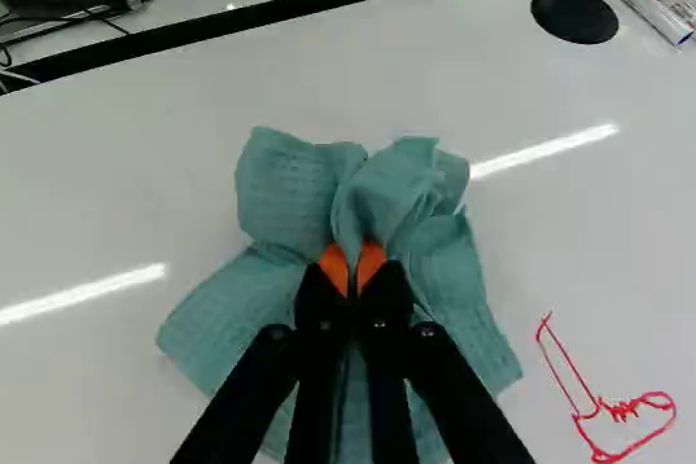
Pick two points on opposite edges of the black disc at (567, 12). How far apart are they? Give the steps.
Real span: about 9.1 cm
Opposite edges: (531, 1), (617, 29)
Apparent span = sqrt((617 - 531)^2 + (29 - 1)^2) = 90 px
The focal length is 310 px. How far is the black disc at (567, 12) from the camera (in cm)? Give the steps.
Distance = focal length * real span / apparent span = 310 * 9.1 / 90 = 31.3 cm
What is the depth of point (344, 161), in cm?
17.1
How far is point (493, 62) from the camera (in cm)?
29.4
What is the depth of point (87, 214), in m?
0.227
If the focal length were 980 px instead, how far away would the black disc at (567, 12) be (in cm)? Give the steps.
Distance = focal length * real span / apparent span = 980 * 9.1 / 90 = 99.1 cm
